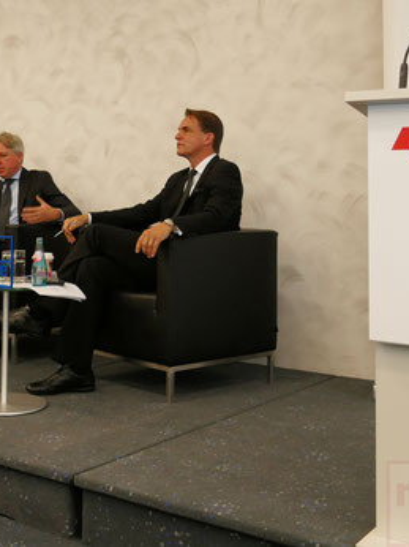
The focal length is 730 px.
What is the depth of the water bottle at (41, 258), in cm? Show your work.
Opposite edges: (42, 237), (38, 286)
Actual size: about 18.4 cm
Apparent size = sqrt((42 - 38)^2 + (286 - 237)^2) = 49 px
Distance from the camera = focal length * actual size / apparent size = 730 * 18.4 / 49 = 274.1 cm
